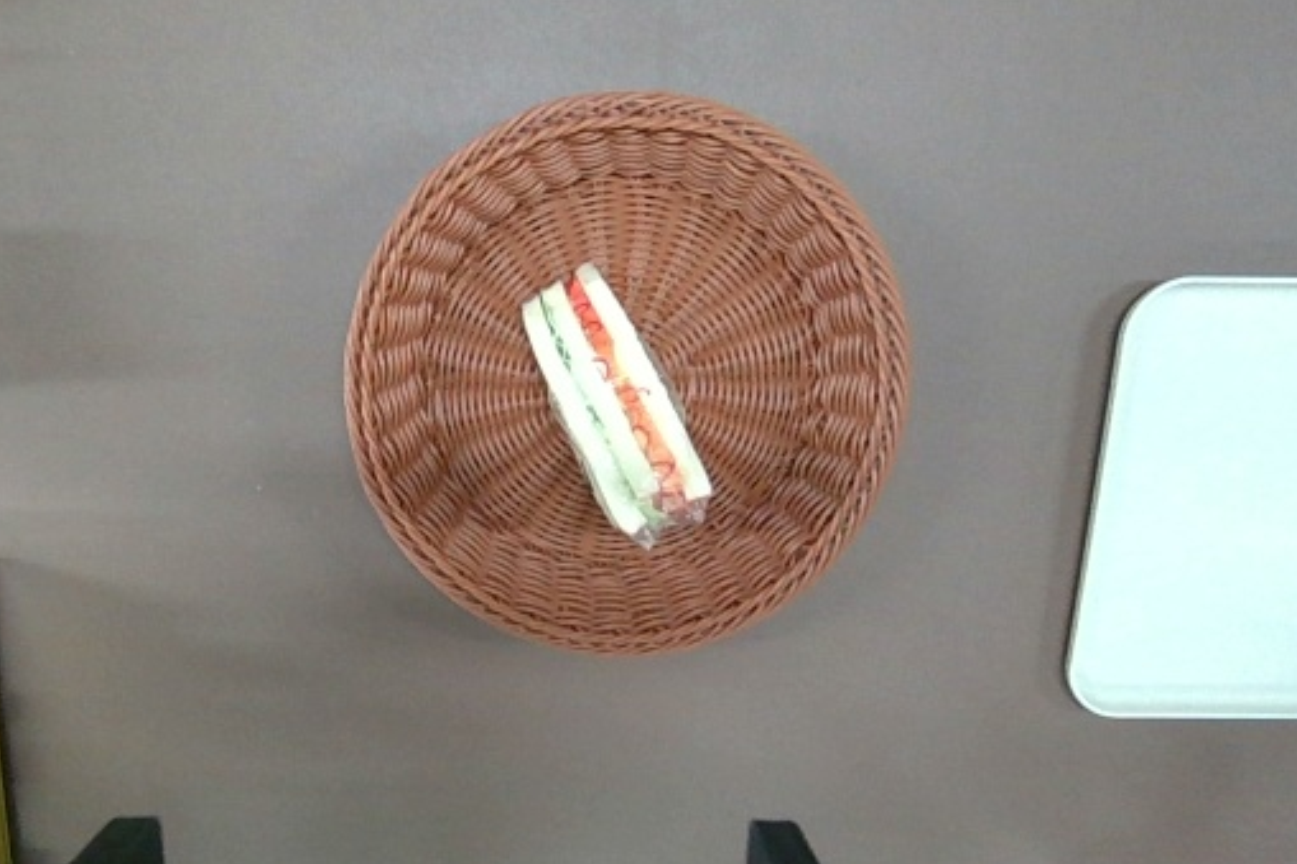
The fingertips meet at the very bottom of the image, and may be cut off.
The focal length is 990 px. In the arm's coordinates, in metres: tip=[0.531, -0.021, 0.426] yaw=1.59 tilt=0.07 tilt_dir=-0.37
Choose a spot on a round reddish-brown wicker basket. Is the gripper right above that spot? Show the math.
Round reddish-brown wicker basket: at (454, 505)
Going straight down, the gripper lands at: (531, 441)
Error right in the image ≈ -0.044 m
Error up in the image ≈ -0.036 m
Image right, in the arm's axes = (cos(yaw), sin(yaw)) = (cos(1.59), sin(1.59)) = (-0.019, 1.000)
Image up, in the arm's axes = (-sin(yaw), cos(yaw)) = (-1.000, -0.019)
Move = error right × image right + error up × image up = -0.044 × (-0.019, 1.000) + (-0.036) × (-1.000, -0.019) = (0.037, -0.043) m
Goal = tip + move = (0.531, -0.021) + (0.037, -0.043) = (0.568, -0.064) m
Length of the move = √(0.037² + (-0.043)²) = 0.057 m
Lined up (within 0.02 m)? 0.057 ≥ 0.02, so no
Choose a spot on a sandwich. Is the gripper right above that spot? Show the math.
Sandwich: at (615, 403)
Going straight down, the gripper lands at: (531, 441)
Error right in the image ≈ 0.044 m
Error up in the image ≈ 0.031 m
Image right, in the arm's axes = (cos(yaw), sin(yaw)) = (cos(1.59), sin(1.59)) = (-0.019, 1.000)
Image up, in the arm's axes = (-sin(yaw), cos(yaw)) = (-1.000, -0.019)
Move = error right × image right + error up × image up = 0.044 × (-0.019, 1.000) + 0.031 × (-1.000, -0.019) = (-0.032, 0.043) m
Goal = tip + move = (0.531, -0.021) + (-0.032, 0.043) = (0.499, 0.022) m
Length of the move = √((-0.032)² + 0.043²) = 0.054 m
Lined up (within 0.02 m)? 0.054 ≥ 0.02, so no
